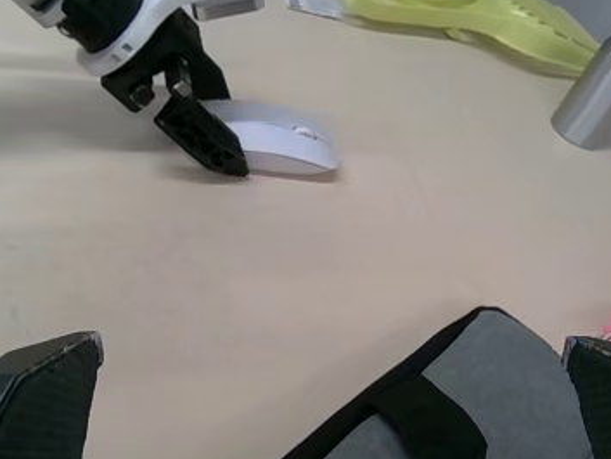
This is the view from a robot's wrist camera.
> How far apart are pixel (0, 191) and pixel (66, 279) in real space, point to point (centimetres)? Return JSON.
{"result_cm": 6.8}
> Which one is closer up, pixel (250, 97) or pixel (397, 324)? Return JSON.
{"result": "pixel (397, 324)"}
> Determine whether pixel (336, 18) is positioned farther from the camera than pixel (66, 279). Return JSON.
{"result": true}
